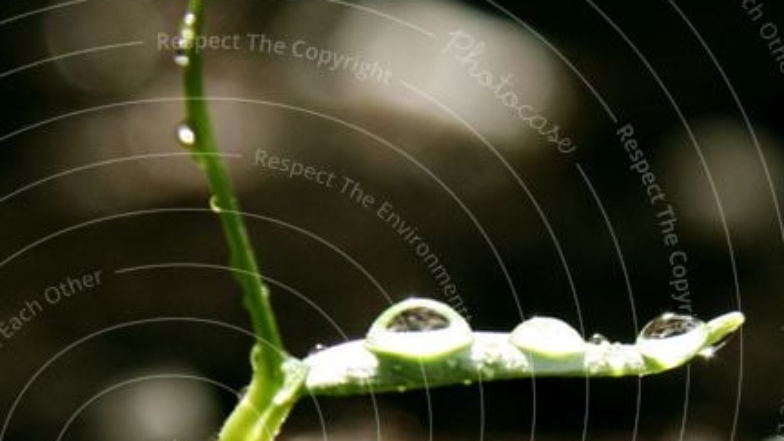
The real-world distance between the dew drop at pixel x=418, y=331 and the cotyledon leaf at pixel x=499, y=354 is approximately 0.4 cm.
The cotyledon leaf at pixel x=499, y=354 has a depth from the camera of 8.1 cm.
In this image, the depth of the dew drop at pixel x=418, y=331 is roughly 8.3 cm.
